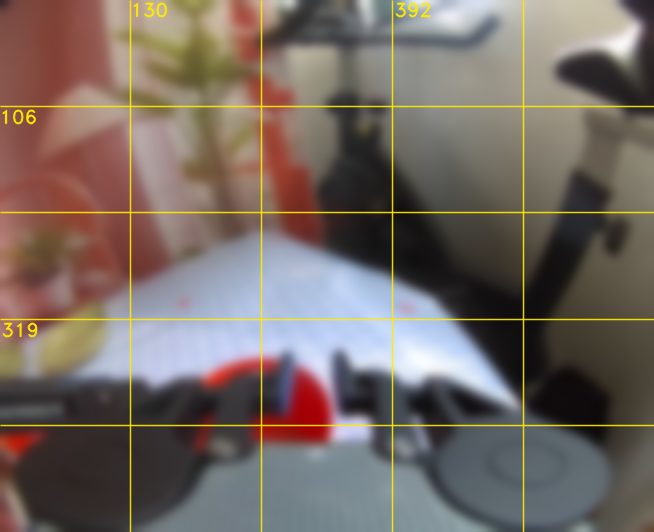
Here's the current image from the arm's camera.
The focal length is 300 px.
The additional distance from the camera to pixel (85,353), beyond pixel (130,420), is 0.28 m.
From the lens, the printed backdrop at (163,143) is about 0.55 m away.
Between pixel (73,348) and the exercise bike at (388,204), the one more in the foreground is pixel (73,348).
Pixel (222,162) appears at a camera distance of 0.63 m.
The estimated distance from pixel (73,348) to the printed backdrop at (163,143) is 0.45 m.
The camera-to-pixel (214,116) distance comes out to 0.57 m.
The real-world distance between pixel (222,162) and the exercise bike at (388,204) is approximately 0.38 m.
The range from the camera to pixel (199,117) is 0.56 m.
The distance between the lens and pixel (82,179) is 0.49 m.
